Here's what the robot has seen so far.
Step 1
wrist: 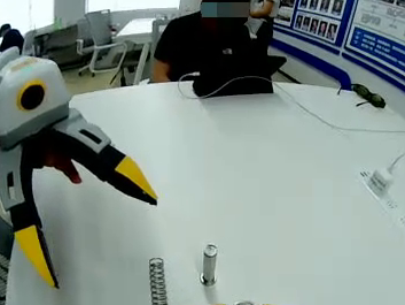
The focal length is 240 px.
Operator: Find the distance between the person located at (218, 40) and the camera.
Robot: 0.817 m
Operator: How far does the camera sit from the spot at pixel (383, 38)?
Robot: 1.704 m
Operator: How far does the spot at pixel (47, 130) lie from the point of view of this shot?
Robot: 0.196 m
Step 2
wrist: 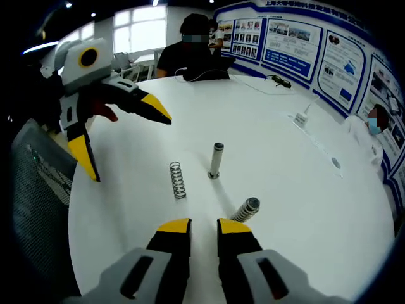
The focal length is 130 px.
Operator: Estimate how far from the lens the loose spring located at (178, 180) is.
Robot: 0.176 m
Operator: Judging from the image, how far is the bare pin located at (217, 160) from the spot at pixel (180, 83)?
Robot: 0.448 m
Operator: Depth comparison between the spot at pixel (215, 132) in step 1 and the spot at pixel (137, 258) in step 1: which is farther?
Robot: the spot at pixel (215, 132) in step 1
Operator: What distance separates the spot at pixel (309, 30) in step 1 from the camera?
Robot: 2.857 m
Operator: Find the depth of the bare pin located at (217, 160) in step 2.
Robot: 0.161 m
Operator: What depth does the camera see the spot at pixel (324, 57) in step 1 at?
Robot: 2.683 m
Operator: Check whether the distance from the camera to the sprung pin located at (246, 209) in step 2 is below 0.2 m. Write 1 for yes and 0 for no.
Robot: 1
